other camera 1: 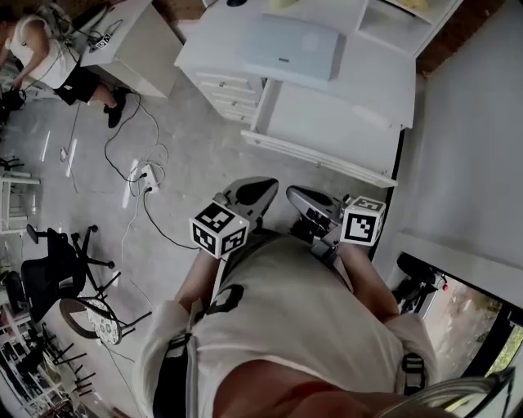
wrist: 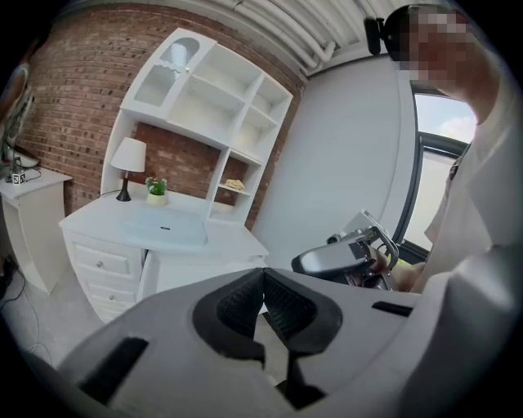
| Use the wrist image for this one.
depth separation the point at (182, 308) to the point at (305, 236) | 0.839m. |
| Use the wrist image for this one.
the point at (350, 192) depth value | 0.685m. |
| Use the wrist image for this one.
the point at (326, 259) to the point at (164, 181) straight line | 0.967m. |
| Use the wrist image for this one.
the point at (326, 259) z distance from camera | 0.108m. |
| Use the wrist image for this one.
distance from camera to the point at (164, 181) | 0.704m. |
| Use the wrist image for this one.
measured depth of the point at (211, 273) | 0.485m. |
